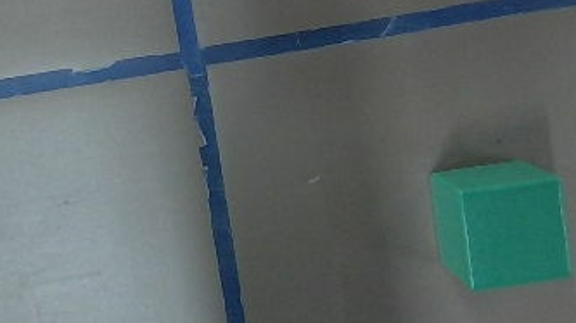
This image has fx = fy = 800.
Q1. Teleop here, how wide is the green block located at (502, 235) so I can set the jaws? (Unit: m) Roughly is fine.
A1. approximately 0.06 m

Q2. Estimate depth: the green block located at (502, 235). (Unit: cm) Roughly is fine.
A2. approximately 37 cm

